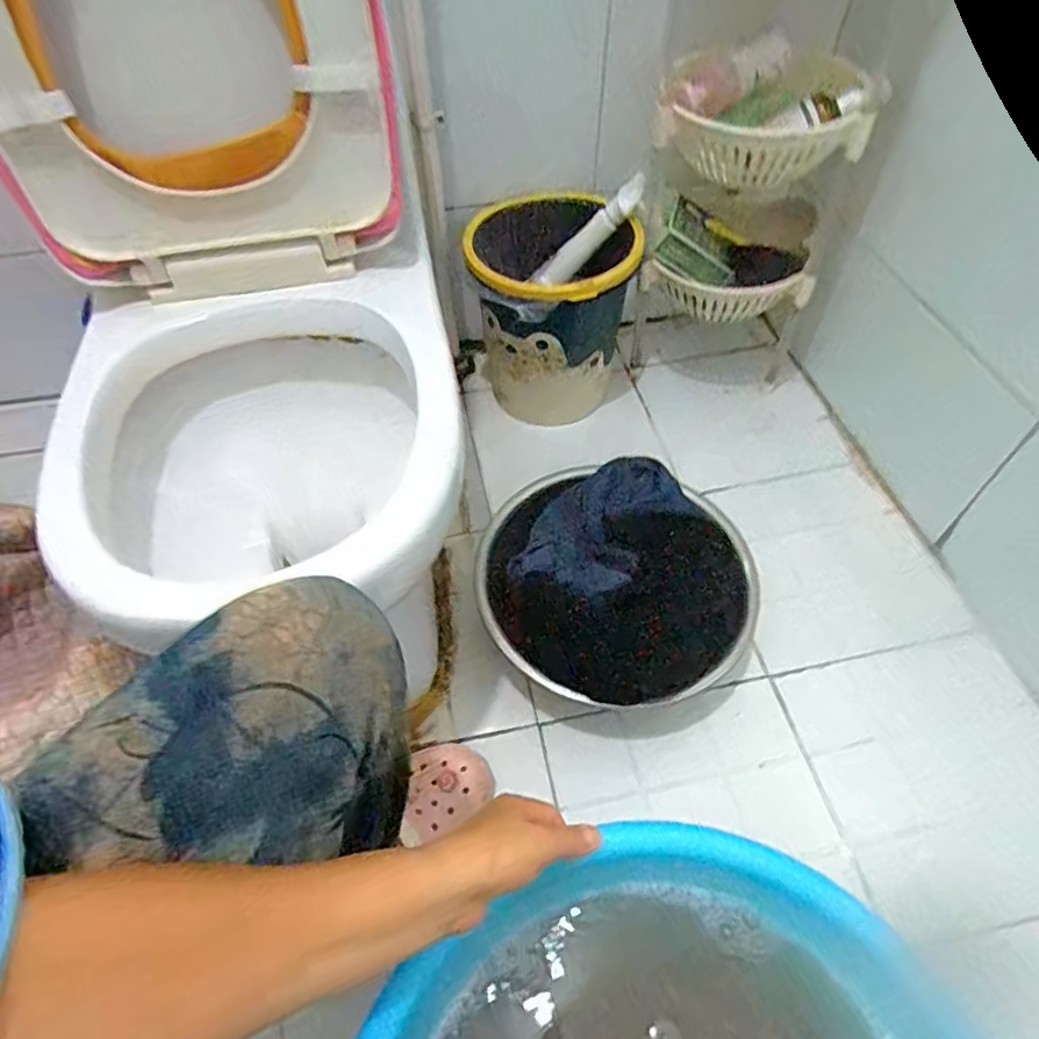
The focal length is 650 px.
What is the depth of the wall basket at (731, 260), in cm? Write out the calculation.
Endpoints: (654, 243), (806, 305)
Real size ≈ 24.7 cm
Size in the image = sqrt((806 - 654)^2 + (305 - 243)^2) = 164 px
Distance = focal length * real size / size in the image = 650 * 24.7 / 164 = 97.9 cm
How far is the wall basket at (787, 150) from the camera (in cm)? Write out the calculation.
Endpoints: (680, 159), (885, 83)
Real size ≈ 27.4 cm
Size in the image = sqrt((885 - 680)^2 + (159 - 83)^2) = 219 px
Distance = focal length * real size / size in the image = 650 * 27.4 / 219 = 81.3 cm
